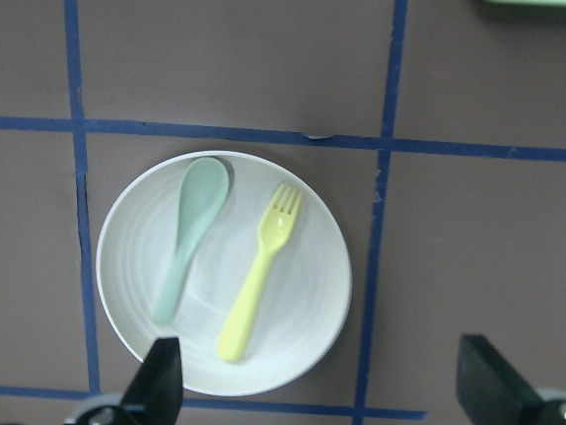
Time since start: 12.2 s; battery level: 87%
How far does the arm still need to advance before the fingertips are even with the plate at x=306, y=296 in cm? Roughly 23.0 cm.
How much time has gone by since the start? 12.2 s.
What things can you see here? I can see a white plate, a pale green spoon, a yellow fork, dark gripper fingers and part of a green object on a surface with blue lines.
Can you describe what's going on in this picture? A round white plate holding a pale green spoon and a yellow fork sits on a brown surface marked with a grid of blue lines. Dark gripper fingers show at the bottom edge, and part of a green object is visible at the top right.
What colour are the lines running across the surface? Dark blue.
